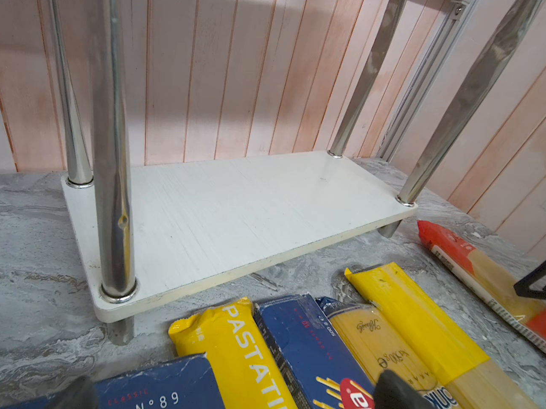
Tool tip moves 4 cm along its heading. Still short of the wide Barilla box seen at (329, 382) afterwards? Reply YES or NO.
YES
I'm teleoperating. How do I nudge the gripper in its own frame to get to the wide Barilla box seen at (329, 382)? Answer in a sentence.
In the end effector's own frame, reaching the wide Barilla box seen at (329, 382) takes a move of 82 mm to the right, 130 mm down and 97 mm forward.
